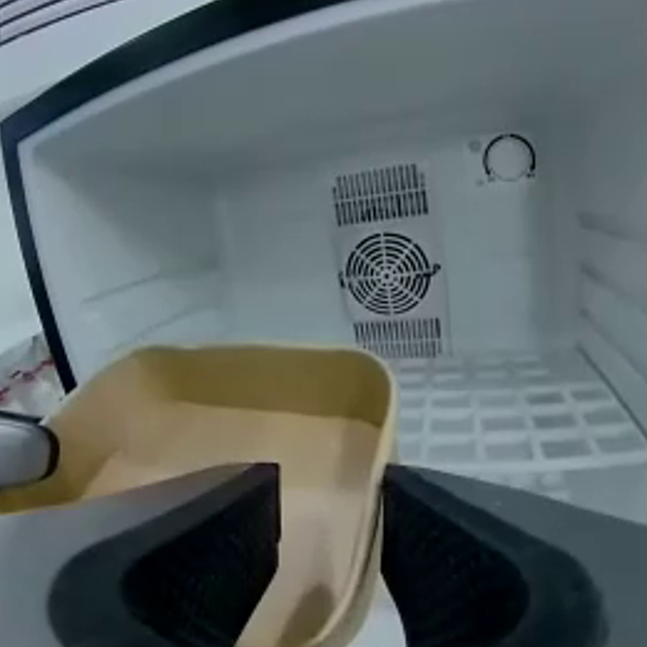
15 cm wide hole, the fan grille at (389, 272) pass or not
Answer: Yes
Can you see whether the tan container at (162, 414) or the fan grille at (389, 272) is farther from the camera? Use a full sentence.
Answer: Of the pair the tan container at (162, 414) and the fan grille at (389, 272), the one farther out is the fan grille.
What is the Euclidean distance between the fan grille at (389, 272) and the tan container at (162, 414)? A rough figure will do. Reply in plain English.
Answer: Straight-line distance, the fan grille at (389, 272) to the tan container at (162, 414): 23 cm.
